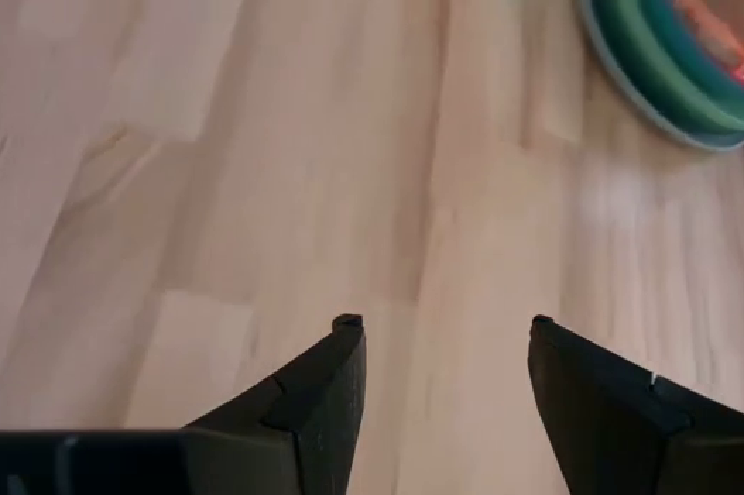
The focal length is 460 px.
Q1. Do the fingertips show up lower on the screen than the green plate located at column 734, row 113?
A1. Yes.

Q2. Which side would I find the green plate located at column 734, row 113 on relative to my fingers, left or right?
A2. Hmm, right.

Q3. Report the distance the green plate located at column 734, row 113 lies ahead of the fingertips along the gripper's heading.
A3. Roughly 33.0 cm ahead of the tips.

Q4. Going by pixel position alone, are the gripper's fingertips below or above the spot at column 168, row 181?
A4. In the picture, the gripper's fingertips are below the spot at column 168, row 181.

